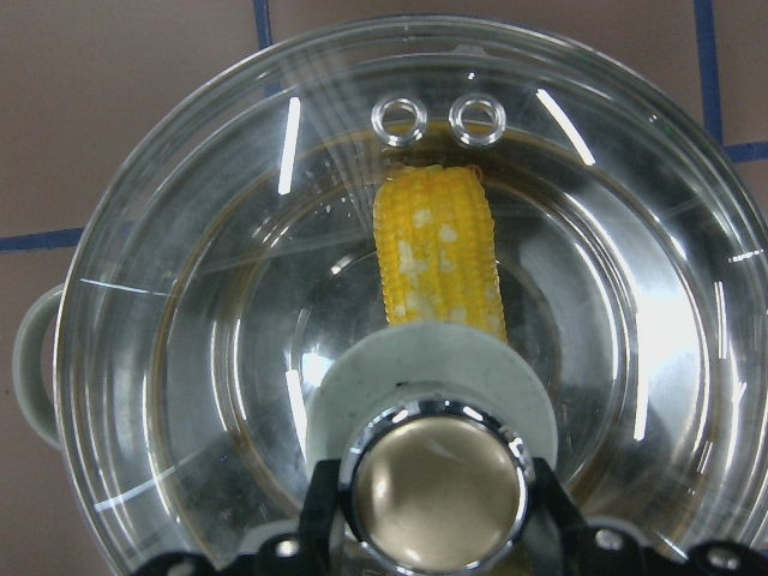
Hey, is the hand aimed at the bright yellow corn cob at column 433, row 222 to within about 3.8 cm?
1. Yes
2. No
2
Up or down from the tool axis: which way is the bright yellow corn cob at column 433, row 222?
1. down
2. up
2
